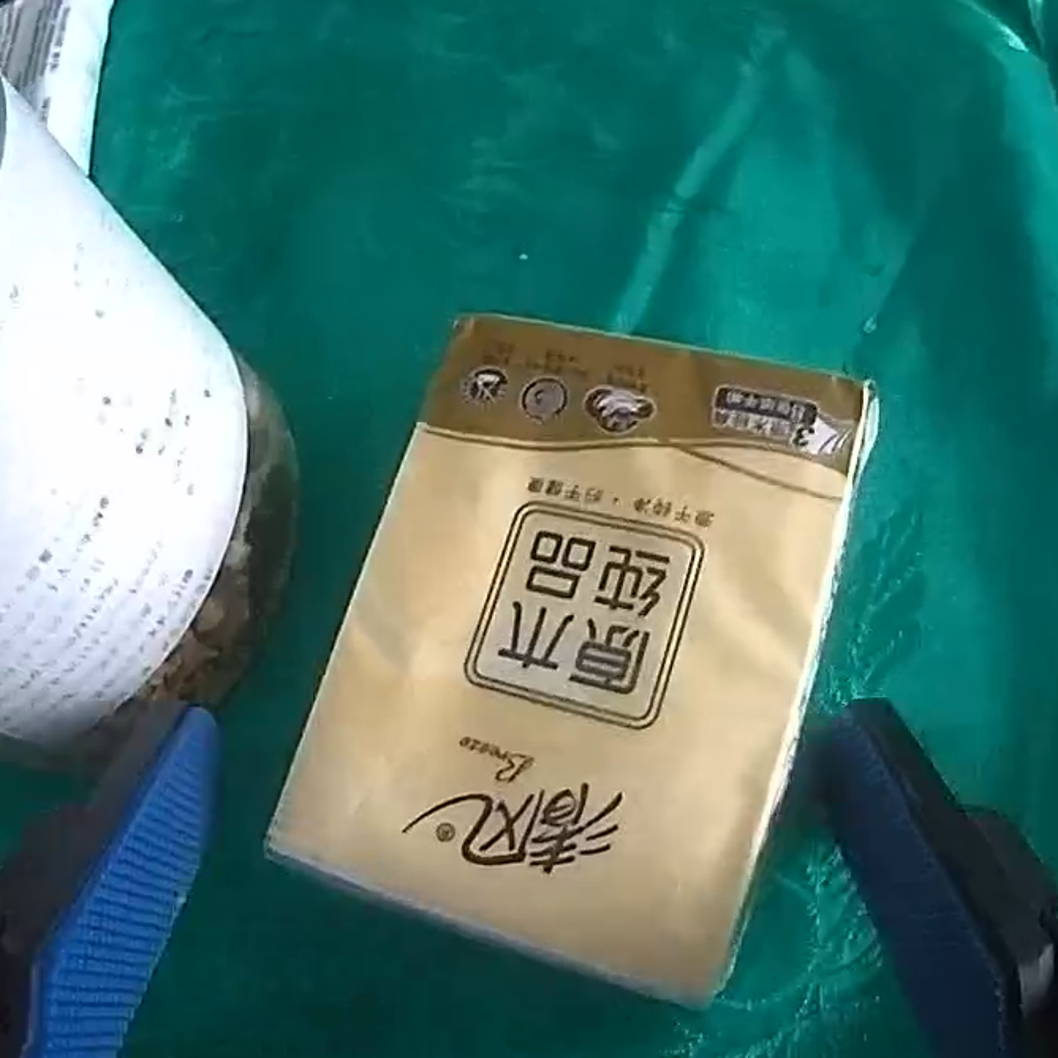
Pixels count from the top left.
### What does the gold tissue pack measure across?
2.1 inches

